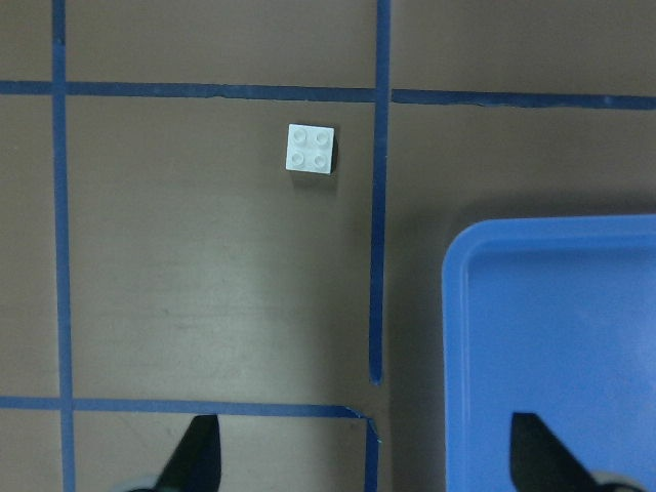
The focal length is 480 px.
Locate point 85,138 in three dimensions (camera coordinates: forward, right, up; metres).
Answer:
(0.359, -0.185, 0.083)

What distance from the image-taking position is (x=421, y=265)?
0.36 meters

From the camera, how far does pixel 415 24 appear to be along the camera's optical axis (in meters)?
0.35

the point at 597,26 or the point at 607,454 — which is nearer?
the point at 597,26

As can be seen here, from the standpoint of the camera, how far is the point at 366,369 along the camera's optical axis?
0.37 m

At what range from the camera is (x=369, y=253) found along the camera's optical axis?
0.36 m

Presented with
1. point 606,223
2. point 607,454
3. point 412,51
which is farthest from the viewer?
point 607,454

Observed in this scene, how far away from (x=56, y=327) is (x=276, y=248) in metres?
0.18

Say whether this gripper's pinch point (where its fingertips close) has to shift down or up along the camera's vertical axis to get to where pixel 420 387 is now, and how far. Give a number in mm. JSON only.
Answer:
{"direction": "down", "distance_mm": 52}

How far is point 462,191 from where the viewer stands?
35.8 cm

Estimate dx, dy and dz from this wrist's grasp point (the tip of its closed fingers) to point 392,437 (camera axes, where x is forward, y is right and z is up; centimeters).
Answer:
(21.6, 3.6, -9.3)

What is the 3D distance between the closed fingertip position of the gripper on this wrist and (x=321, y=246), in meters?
0.21

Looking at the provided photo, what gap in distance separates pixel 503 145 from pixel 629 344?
0.18 m

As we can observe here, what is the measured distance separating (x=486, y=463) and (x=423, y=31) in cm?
33.5

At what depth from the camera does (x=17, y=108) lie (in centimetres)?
35.8

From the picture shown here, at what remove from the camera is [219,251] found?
0.37m

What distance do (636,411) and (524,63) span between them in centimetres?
28.2

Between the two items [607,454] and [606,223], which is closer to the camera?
[606,223]

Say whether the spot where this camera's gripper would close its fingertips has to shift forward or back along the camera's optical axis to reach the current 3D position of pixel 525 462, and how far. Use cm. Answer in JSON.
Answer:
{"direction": "back", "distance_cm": 2.6}

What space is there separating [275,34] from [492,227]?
8.29 inches

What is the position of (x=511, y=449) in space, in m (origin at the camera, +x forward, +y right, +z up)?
(0.143, 0.055, -0.061)

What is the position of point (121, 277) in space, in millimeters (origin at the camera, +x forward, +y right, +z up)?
(369, -162, -23)

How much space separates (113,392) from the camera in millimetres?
377

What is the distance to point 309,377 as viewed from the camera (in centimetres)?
37.4

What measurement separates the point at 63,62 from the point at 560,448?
15.57 inches

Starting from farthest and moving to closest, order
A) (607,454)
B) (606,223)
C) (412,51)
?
(607,454), (412,51), (606,223)

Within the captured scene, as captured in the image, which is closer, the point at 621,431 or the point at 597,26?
the point at 597,26
